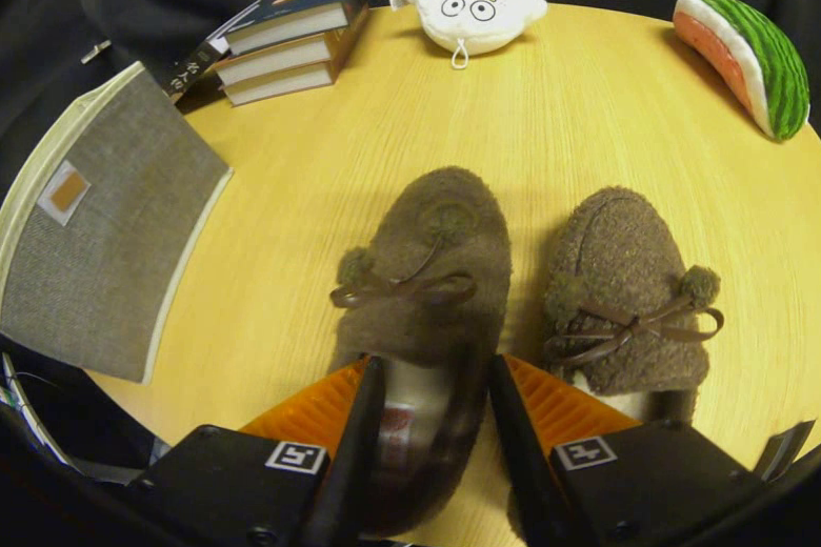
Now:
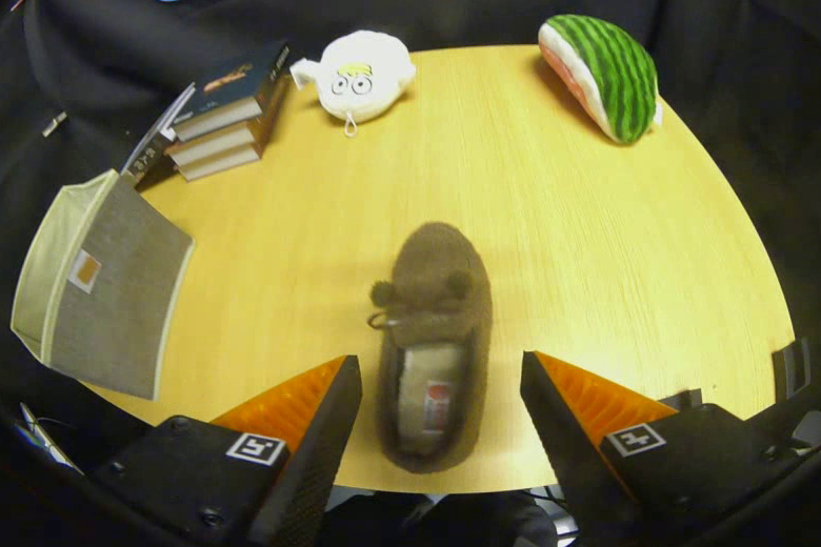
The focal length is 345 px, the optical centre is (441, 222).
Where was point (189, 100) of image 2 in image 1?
[251, 13]
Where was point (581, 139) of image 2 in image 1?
[732, 124]
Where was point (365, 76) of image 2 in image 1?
[488, 1]
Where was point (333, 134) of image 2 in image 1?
[432, 65]
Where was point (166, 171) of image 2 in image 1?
[210, 94]
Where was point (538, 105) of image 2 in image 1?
[680, 77]
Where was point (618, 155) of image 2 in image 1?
[769, 150]
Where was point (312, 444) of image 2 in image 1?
on the gripper
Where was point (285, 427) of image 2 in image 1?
on the gripper
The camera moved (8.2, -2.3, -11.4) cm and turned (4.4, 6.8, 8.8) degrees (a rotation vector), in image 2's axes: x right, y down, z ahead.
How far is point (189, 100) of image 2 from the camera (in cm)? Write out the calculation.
In image 1: (251, 13)
Lens distortion: too large to triangulate
Depth ≈ 44.2 cm
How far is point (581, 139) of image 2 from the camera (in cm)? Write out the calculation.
In image 1: (732, 124)
Lens distortion: too large to triangulate
Depth ≈ 43.3 cm
